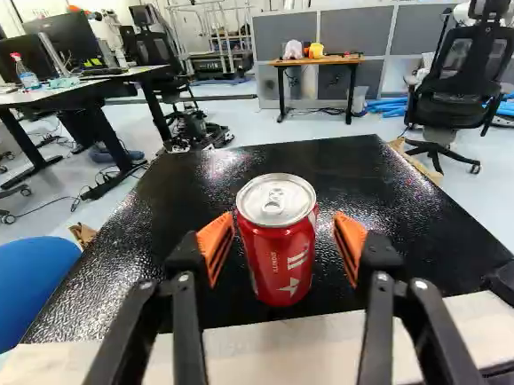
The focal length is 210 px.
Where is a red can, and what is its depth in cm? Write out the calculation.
Location: (277, 207)
Endpoints: (242, 239), (314, 239)
Size in the image = 314 − 242 = 72 px
Real size ≈ 5.0 cm
Distance = focal length × real size / size in the image = 210 × 5.0 / 72 = 14.6 cm
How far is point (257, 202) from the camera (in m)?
0.142
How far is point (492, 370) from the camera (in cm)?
14.2
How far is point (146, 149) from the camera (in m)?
2.420
